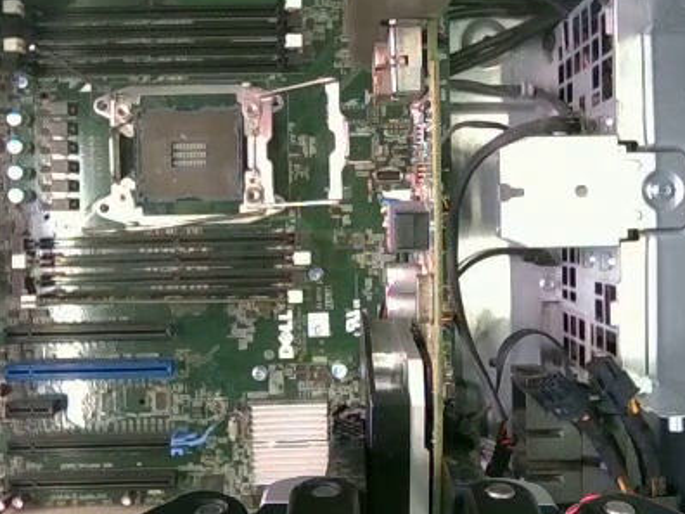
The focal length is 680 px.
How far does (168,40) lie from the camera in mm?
371

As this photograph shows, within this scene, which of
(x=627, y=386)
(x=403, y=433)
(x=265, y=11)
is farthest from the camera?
(x=265, y=11)

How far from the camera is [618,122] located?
29.6 centimetres

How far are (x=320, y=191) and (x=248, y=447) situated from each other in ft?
0.481

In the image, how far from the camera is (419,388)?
0.438ft

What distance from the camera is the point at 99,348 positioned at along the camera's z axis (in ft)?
1.243

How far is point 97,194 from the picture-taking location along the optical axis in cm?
37.6

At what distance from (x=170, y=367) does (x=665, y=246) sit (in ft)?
0.841

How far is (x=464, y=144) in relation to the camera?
1.244ft

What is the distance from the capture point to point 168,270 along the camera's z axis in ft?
1.232

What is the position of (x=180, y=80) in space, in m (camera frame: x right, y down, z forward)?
(-0.088, -0.097, 0.373)

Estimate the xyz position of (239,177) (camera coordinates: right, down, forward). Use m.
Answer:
(-0.056, -0.043, 0.372)

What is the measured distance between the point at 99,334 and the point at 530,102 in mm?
274

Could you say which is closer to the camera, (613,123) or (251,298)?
(613,123)

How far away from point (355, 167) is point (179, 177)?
9.6 centimetres

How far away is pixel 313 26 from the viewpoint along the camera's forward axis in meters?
0.370

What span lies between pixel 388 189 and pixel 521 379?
126mm

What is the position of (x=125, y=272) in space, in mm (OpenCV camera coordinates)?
(-118, 8, 376)

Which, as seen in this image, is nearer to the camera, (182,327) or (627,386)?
(627,386)

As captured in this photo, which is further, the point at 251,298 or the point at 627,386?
the point at 251,298

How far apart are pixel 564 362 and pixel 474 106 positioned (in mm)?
151

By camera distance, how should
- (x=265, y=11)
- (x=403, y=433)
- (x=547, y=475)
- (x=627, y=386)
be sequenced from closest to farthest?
(x=403, y=433)
(x=627, y=386)
(x=547, y=475)
(x=265, y=11)

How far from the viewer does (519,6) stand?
1.252ft
